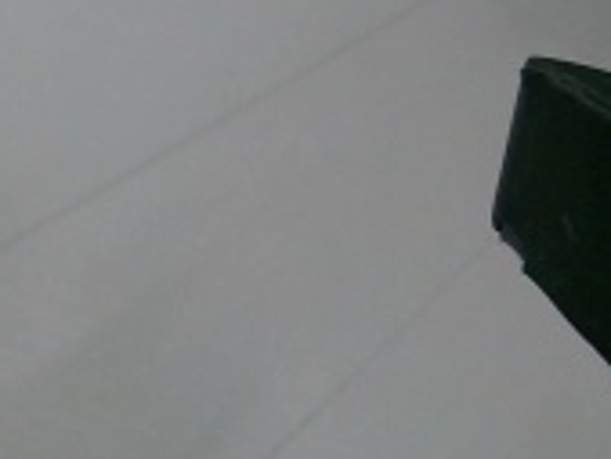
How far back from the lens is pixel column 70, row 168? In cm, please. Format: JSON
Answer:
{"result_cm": 24.2}
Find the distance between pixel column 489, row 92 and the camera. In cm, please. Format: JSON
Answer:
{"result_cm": 33.0}
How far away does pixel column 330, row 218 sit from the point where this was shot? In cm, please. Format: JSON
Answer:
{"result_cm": 26.1}
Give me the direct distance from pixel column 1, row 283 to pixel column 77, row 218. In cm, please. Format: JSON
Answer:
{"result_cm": 3.2}
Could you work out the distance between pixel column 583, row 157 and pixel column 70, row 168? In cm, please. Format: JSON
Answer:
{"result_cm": 18.1}
